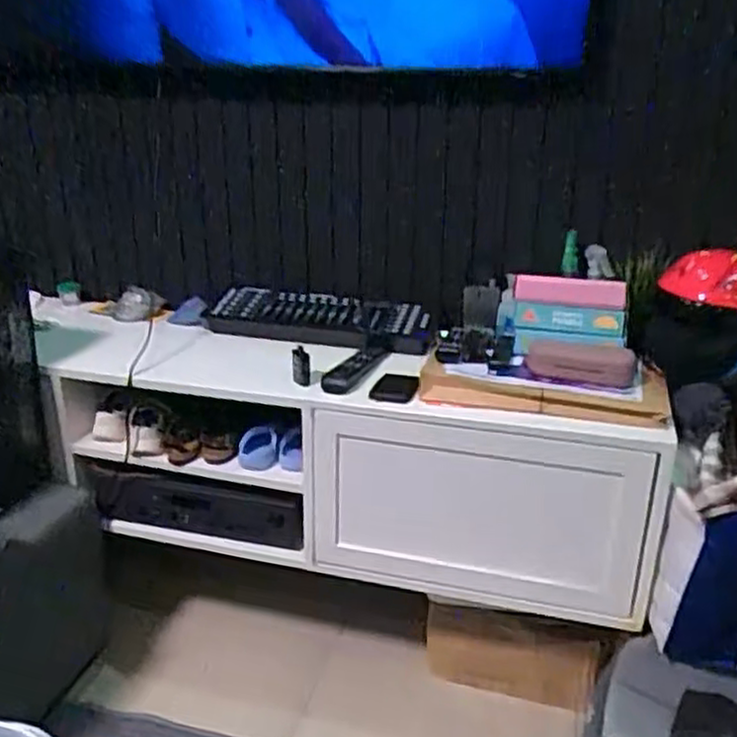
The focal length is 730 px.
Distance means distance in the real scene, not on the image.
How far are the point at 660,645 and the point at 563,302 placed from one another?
56.9cm

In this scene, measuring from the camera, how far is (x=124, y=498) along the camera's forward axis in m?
1.388

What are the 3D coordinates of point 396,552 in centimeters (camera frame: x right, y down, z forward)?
(4.9, 31.9, 125.9)

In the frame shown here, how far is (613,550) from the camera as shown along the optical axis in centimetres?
113.5

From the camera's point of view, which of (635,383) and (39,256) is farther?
(39,256)

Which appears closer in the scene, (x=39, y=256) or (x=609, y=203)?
(x=609, y=203)

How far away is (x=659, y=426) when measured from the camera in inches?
42.81

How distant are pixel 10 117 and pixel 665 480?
1.486m

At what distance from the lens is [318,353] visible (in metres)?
1.399

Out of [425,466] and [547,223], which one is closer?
[425,466]

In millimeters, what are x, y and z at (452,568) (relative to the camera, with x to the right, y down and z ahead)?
(144, 341, 1238)

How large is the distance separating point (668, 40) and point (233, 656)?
1.424 meters

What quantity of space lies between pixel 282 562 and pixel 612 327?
72.5 cm

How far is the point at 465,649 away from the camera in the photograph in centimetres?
147.0

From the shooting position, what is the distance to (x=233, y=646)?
63.51 inches

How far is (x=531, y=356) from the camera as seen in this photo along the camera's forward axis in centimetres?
118.2

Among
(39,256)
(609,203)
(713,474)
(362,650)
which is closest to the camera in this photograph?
(713,474)

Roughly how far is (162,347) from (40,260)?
481 millimetres

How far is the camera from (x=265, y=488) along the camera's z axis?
1.304 m

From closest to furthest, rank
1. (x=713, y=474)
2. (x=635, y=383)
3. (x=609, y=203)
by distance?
1. (x=713, y=474)
2. (x=635, y=383)
3. (x=609, y=203)

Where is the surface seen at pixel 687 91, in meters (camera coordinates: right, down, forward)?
(0.432, -0.375, 0.992)

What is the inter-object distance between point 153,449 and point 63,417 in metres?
0.190

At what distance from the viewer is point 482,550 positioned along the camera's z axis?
1214 mm
